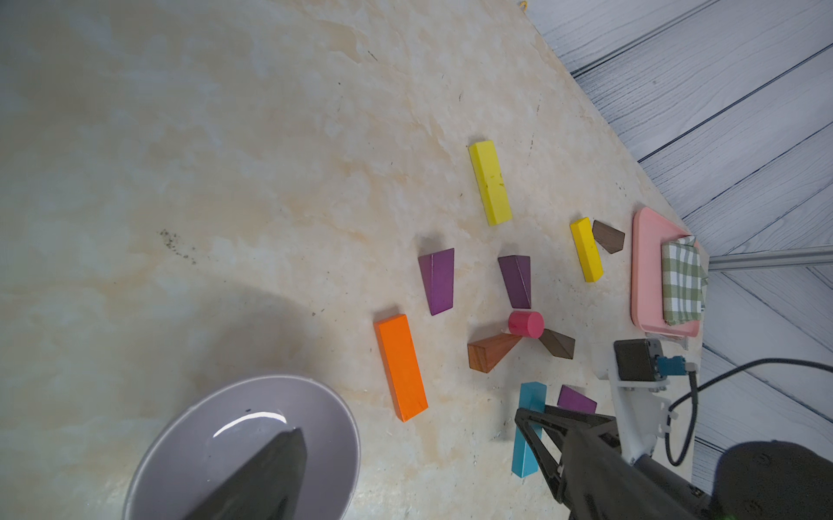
the pink cylinder is the destination; in depth from the camera, the pink tray at (655,230) goes closer
The side of the image the pink cylinder must move toward to reach the pink tray at (655,230) is the right.
From the camera's view, relative to the orange bar, the pink tray at (655,230) is on the right.
The vertical direction in the picture that takes the pink cylinder to the pink tray at (655,230) is up.
the on-screen vertical direction for getting the orange bar to the pink tray at (655,230) is up
Pushing the orange bar to the pink tray at (655,230) moves it, in depth from the camera, farther
